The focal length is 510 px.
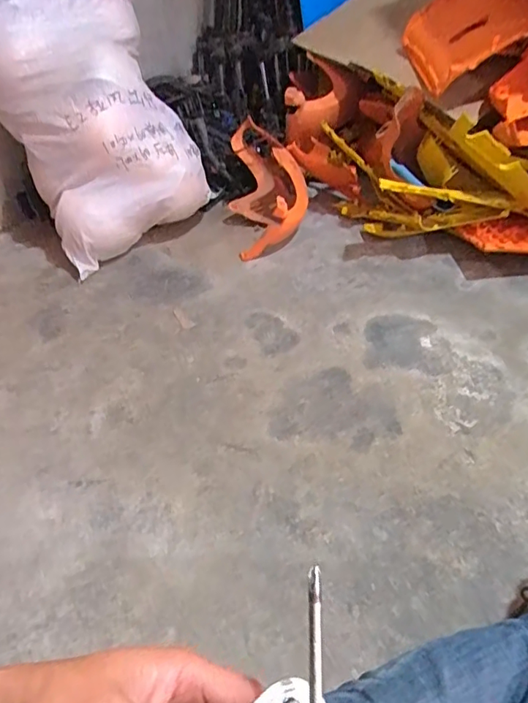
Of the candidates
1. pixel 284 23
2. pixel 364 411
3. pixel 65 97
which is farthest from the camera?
pixel 284 23

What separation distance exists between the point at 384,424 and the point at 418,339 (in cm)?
26.9

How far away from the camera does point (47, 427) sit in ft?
3.543

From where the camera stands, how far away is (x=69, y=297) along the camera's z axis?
141.2 centimetres

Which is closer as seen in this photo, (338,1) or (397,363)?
(397,363)

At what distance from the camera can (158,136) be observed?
1.501 meters

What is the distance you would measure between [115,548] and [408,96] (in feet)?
4.222

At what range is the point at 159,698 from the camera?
0.835 feet

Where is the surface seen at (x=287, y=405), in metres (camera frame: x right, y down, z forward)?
(0.051, 0.114, 1.093)

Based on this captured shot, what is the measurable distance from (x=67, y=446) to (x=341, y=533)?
571 millimetres

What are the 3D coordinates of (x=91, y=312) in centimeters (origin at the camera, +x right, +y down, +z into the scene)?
(-45.6, -10.3, 136.0)

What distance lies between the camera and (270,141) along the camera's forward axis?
1.772 m

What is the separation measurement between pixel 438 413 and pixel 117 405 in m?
0.679

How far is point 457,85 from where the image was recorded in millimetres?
1375

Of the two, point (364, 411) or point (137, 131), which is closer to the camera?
point (364, 411)

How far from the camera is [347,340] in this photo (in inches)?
48.07

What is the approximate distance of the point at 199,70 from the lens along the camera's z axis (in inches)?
80.72

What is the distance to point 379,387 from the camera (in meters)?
1.110

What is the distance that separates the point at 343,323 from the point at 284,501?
50.4cm

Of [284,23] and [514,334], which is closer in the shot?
[514,334]

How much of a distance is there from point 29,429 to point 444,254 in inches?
45.16

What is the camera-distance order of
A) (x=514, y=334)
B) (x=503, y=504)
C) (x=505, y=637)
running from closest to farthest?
(x=505, y=637)
(x=503, y=504)
(x=514, y=334)

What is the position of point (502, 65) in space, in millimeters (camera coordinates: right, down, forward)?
(623, -749, 1345)
